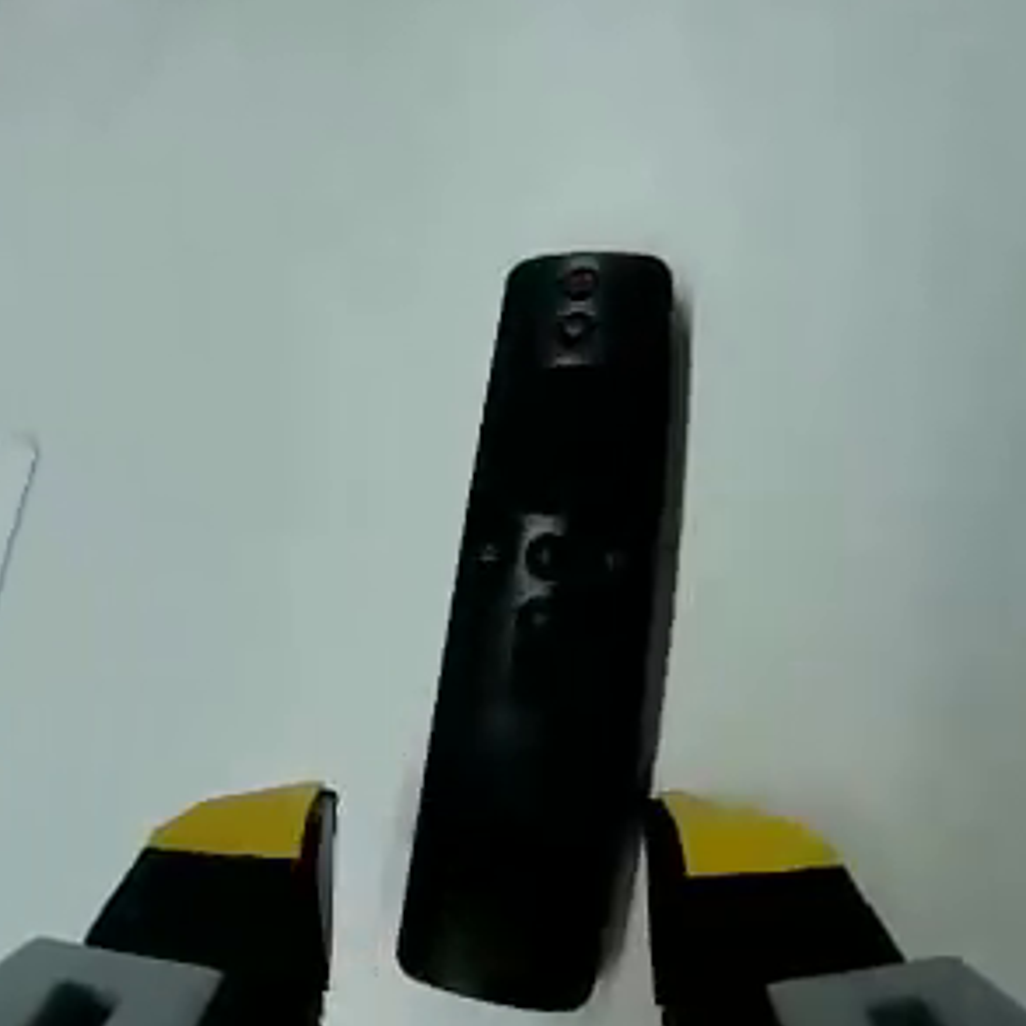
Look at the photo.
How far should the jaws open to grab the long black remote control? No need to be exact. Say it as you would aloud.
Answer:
four centimetres
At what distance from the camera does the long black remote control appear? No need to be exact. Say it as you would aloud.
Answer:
twelve centimetres
